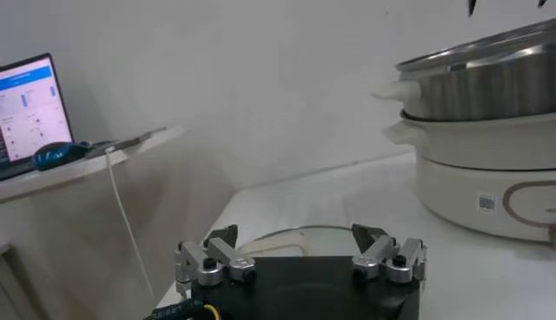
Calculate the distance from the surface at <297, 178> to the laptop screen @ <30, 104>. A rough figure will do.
approx 68 centimeters
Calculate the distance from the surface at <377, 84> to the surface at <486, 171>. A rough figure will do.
approx 41 centimeters
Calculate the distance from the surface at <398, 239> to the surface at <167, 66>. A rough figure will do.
approx 65 centimeters
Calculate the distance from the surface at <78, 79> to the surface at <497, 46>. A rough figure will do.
approx 88 centimeters
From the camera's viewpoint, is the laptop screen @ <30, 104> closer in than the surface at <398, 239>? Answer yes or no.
no
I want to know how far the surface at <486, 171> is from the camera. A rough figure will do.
Depth: 31 centimeters.
